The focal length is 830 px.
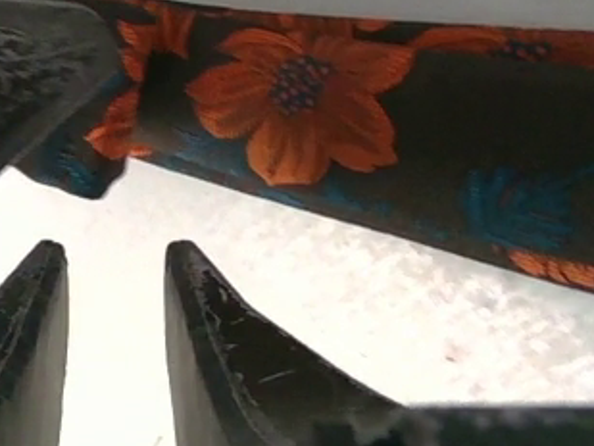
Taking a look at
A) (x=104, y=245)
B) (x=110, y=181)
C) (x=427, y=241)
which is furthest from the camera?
(x=104, y=245)

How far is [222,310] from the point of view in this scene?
0.107m

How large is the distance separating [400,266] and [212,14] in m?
0.061

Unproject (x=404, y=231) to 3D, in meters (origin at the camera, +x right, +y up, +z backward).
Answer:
(0.018, -0.001, -0.152)

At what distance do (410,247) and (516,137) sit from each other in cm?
3.8

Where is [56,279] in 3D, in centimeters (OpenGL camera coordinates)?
(-3.7, -0.9, -12.6)

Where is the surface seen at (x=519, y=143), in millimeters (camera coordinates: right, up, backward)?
(32, 12, -133)

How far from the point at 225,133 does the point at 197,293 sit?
0.053 meters

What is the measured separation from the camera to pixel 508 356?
0.536ft

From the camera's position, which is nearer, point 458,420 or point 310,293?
point 458,420

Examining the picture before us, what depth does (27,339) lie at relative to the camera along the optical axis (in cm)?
9.6

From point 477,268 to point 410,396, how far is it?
3.3 cm

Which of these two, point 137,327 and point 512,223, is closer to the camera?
point 512,223

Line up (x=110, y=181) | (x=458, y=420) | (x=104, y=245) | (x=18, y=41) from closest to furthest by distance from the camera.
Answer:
(x=458, y=420) → (x=18, y=41) → (x=110, y=181) → (x=104, y=245)

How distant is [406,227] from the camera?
0.151 meters

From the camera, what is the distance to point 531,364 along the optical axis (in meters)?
0.162

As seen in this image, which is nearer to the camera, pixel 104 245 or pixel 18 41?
pixel 18 41

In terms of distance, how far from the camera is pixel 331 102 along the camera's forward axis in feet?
0.481

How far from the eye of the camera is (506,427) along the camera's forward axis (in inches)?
1.47

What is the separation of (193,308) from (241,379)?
2.5cm

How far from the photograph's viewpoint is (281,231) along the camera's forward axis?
17.8cm

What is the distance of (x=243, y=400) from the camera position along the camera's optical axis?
0.079m

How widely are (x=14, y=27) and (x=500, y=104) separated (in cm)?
7.5
